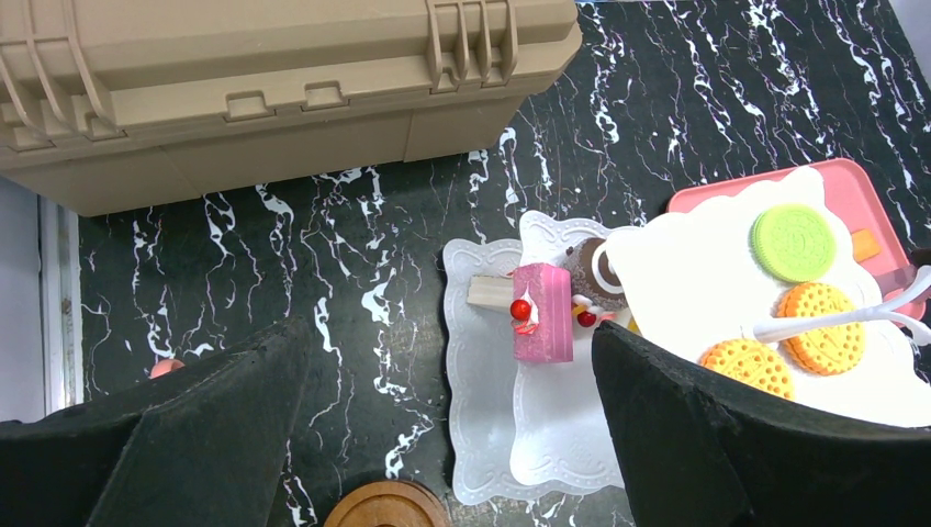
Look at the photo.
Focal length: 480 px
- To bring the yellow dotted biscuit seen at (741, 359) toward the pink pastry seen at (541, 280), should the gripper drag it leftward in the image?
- Yes.
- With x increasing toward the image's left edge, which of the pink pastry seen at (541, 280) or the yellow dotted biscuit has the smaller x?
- The yellow dotted biscuit.
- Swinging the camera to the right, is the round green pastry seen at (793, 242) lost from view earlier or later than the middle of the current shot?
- Later.
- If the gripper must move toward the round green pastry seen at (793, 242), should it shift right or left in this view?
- Right.
